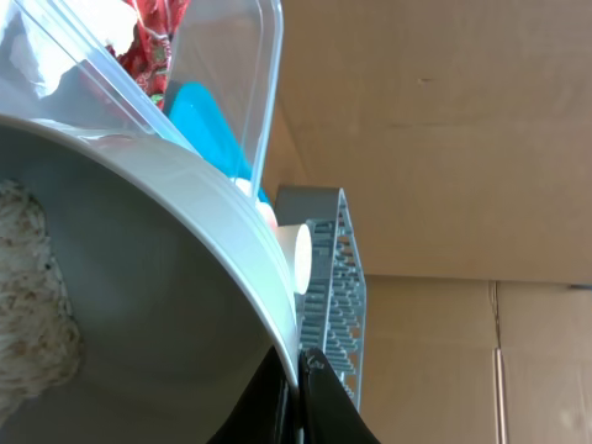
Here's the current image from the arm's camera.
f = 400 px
The range from the camera to the spot at pixel x=549, y=247 is 92 cm.
Seen from the camera, the spot at pixel x=11, y=215 lies at a depth of 11 cm.
Seen from the camera, of the spot at pixel x=472, y=25 and the spot at pixel x=401, y=300 the further one is the spot at pixel x=401, y=300.
A string stretched from the spot at pixel x=549, y=247 to the spot at pixel x=472, y=25 would measure 63 cm.
Along the camera's viewing axis, the spot at pixel x=477, y=275 is 110 cm out.
